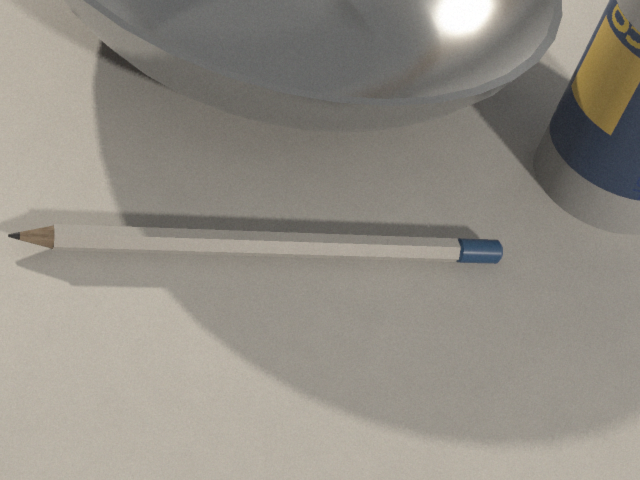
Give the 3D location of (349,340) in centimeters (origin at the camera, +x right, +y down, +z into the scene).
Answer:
(0.8, 2.7, 35.0)

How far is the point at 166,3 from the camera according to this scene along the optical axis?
43.3 centimetres

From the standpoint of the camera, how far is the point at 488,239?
385mm

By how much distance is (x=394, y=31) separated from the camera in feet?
1.496

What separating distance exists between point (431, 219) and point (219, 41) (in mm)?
95

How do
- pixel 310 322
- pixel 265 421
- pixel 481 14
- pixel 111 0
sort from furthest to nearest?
pixel 481 14, pixel 111 0, pixel 310 322, pixel 265 421

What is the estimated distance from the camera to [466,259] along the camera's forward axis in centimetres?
38.1

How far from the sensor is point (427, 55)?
0.444 m

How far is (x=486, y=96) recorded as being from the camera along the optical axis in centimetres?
38.4

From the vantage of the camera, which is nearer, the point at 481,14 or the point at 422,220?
the point at 422,220

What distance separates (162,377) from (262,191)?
81 millimetres

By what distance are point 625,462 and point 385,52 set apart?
17.1 centimetres

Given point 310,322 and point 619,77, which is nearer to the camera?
point 310,322

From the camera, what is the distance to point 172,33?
1.385ft

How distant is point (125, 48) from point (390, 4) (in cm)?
13.7

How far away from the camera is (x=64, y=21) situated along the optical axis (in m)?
0.419

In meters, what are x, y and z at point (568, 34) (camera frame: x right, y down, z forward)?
(0.096, -0.079, 0.494)
